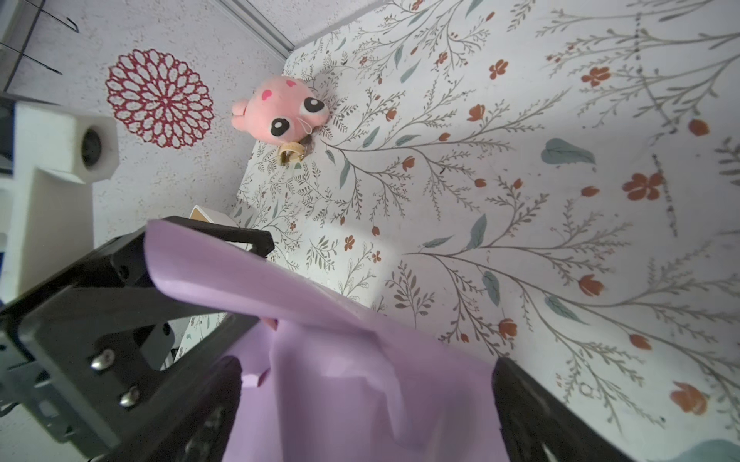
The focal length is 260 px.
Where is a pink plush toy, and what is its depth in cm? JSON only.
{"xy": [283, 111], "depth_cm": 36.7}
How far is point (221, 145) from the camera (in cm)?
60.2
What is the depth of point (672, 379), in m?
0.124
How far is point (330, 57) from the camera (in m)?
0.451
